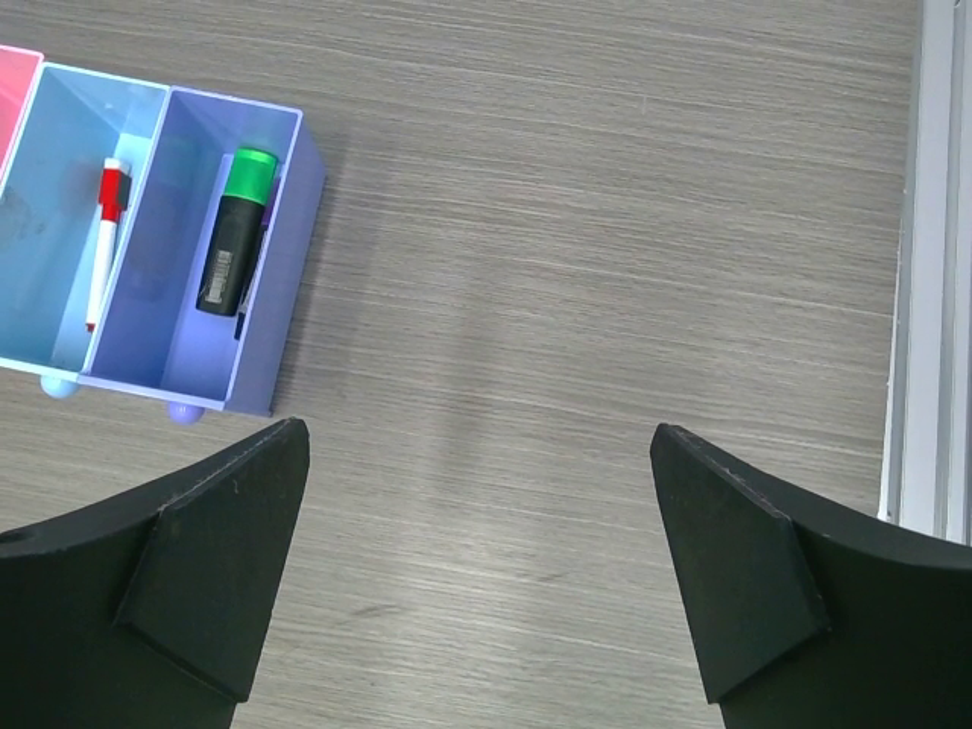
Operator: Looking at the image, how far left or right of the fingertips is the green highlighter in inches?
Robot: left 6
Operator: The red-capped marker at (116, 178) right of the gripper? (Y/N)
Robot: N.
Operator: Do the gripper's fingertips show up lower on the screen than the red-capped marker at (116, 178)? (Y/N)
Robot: Y.
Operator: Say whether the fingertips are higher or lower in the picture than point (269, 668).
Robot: Higher.
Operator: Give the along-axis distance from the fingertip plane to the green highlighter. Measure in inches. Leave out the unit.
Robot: 8
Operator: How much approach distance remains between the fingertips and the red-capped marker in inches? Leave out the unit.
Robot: 10
